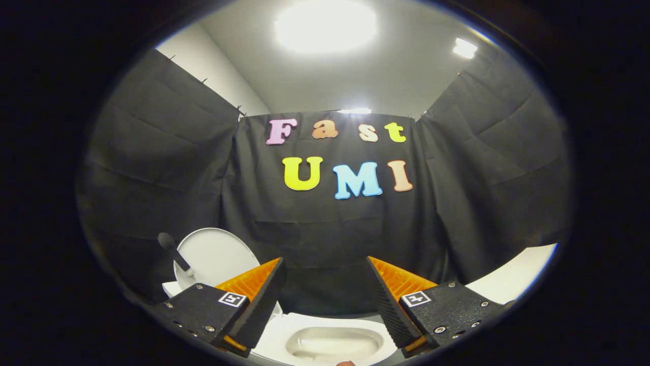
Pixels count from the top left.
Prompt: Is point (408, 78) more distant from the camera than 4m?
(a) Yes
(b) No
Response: b

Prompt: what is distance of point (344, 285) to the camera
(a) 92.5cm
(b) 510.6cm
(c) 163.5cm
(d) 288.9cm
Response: a

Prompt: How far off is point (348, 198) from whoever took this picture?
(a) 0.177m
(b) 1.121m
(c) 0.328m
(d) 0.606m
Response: b

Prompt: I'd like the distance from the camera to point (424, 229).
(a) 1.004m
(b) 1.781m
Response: a

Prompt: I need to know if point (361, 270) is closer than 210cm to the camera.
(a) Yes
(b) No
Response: a

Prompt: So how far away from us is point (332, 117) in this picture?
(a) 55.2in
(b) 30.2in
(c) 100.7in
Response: a

